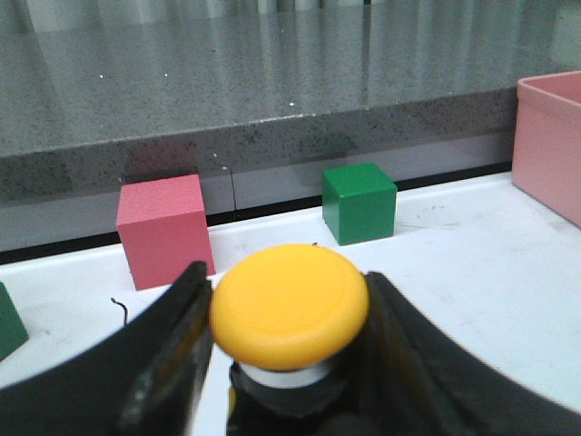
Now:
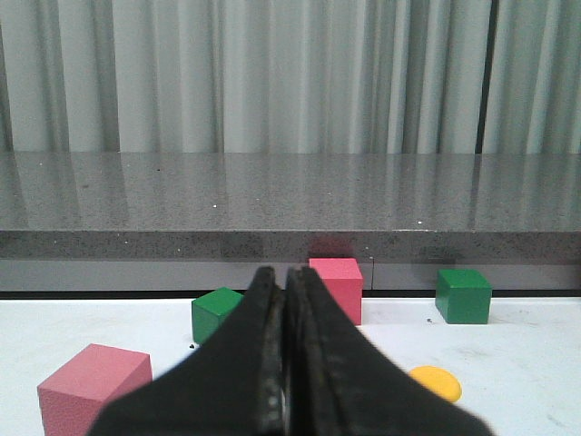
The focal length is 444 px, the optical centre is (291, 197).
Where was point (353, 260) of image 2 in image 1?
[194, 177]
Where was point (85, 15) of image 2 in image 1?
out of view
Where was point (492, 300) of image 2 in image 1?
[399, 196]
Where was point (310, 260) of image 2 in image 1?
[124, 188]
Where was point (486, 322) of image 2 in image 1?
[391, 233]
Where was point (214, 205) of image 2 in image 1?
out of view
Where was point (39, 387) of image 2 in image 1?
out of view
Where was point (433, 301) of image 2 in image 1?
[320, 213]
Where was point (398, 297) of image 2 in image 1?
[274, 215]
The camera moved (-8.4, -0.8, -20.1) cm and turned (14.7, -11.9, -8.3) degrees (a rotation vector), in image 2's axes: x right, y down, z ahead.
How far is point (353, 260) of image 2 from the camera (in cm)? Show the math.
In image 1: (194, 177)
Lens distortion: small
Corrected for the turn = (194, 177) rotated by (-14.7, 11.9, 8.3) degrees = (283, 284)
Disparity in x = 283 - 353 = -70 px
Pixels from centre = 283 - 291 = -8 px
Depth = (focal length * move right - pixels from centre * move ahead) / disparity = (444 * (-8.4) - (-8) * (-20.1)) / (-70) = (-3729.6 - 160.8) / (-70) = -3890.4 / (-70) = 55.6 cm
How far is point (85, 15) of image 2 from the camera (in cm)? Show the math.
In image 1: out of view, so can't triangulate
Depth by eye ~ 109.9 cm
